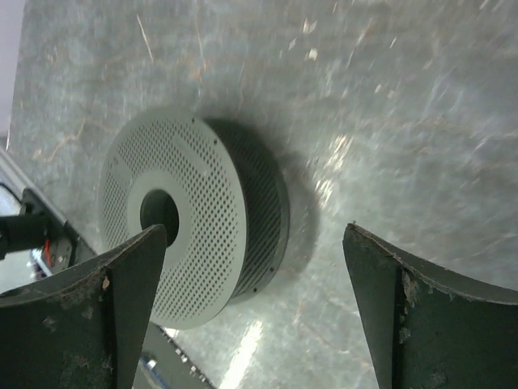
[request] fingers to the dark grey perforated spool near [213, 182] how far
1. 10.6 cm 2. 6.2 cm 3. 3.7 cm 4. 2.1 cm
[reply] 1. 10.6 cm
